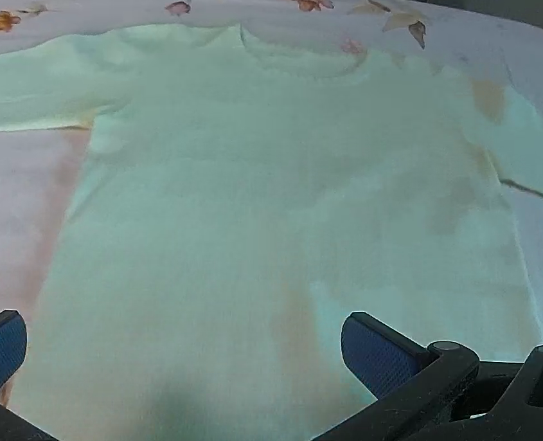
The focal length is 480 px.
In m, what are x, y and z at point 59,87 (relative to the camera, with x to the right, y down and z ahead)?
(-0.197, -0.126, 0.411)

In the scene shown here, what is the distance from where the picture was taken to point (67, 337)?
0.880ft

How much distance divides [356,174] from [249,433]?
0.224 meters

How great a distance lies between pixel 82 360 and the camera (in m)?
0.261

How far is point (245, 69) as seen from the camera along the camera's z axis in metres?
0.461

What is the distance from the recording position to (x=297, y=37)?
1.702 feet

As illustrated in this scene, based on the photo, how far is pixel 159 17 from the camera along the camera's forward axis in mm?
512

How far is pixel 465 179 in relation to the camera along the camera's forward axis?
1.341ft

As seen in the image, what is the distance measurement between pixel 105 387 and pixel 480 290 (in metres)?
0.269

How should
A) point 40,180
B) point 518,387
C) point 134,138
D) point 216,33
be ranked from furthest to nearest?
point 216,33 → point 134,138 → point 40,180 → point 518,387

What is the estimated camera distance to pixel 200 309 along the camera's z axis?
0.296m

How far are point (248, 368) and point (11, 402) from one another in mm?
142

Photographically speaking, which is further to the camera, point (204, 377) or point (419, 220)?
point (419, 220)

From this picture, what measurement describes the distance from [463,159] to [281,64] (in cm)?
20.4

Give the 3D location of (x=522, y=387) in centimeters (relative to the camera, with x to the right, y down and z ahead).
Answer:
(5.0, 3.2, 8.1)

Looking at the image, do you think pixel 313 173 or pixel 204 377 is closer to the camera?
pixel 204 377

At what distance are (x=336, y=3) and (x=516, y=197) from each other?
1.131 ft

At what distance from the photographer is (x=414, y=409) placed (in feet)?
0.259

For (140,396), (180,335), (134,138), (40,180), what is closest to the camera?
(140,396)

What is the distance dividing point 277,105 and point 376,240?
0.527ft

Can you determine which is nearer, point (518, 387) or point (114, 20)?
point (518, 387)

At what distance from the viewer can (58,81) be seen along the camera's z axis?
1.371 feet

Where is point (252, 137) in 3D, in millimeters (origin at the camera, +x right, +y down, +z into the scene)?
(-15, -69, 400)
